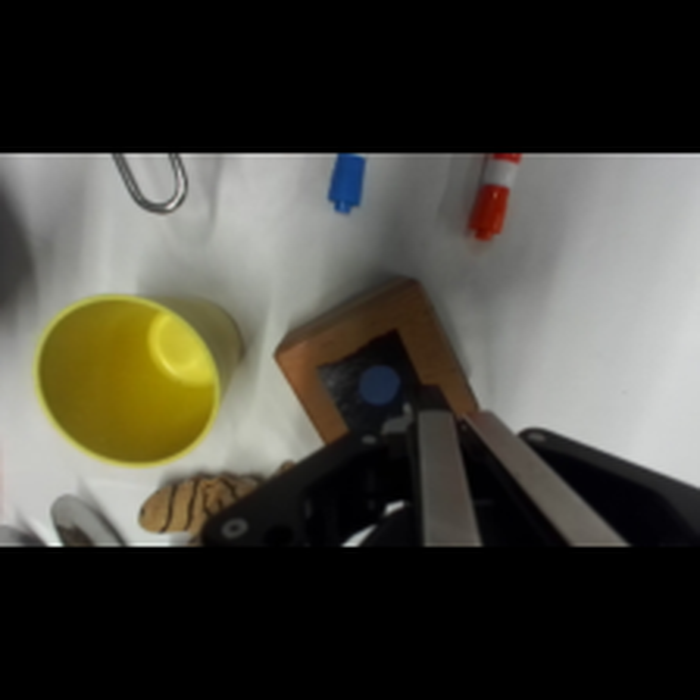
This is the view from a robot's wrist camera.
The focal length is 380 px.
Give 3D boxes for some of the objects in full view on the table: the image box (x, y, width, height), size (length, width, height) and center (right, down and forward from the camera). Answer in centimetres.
yellow cup: [34, 297, 207, 172], [8.0, 7.6, 7.8], [-10.0, 0.6, 20.6] cm

